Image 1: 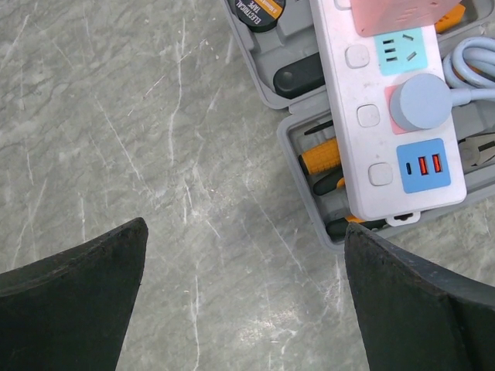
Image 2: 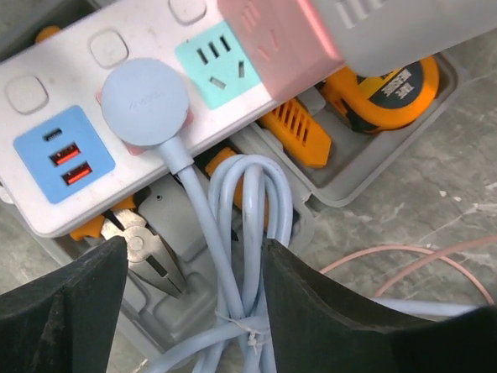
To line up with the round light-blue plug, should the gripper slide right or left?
left
